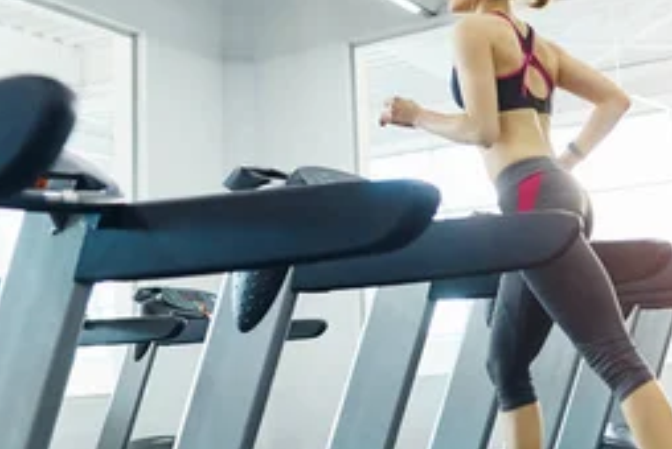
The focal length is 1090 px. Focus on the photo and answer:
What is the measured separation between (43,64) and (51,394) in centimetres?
781

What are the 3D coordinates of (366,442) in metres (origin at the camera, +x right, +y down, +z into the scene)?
(0.08, 0.55, 2.78)

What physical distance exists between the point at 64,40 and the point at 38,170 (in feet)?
28.0

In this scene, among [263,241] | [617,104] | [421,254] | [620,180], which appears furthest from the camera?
[620,180]

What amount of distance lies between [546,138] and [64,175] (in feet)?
4.67

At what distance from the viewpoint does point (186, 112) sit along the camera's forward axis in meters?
7.09

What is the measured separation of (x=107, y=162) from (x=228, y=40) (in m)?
1.27

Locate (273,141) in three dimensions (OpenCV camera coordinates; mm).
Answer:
(-413, -565, 7315)

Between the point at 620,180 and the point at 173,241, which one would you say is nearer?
the point at 173,241

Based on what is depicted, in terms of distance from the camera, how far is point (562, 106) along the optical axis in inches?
448

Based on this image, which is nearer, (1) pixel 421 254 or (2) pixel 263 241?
(2) pixel 263 241

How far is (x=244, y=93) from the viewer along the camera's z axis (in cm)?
745

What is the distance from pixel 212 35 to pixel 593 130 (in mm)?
5005

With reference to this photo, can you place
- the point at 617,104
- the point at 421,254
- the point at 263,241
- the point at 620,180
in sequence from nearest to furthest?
the point at 263,241 → the point at 421,254 → the point at 617,104 → the point at 620,180

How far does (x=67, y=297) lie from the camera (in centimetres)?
150

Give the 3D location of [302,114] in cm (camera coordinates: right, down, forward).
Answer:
(-22, -73, 719)

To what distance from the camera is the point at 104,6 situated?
6.58 meters

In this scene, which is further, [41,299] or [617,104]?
[617,104]

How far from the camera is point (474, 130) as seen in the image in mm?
2364

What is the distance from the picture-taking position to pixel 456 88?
98.5 inches

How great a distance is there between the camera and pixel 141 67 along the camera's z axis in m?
6.81

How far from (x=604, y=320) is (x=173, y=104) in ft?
16.9

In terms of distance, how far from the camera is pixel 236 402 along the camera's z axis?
7.23ft
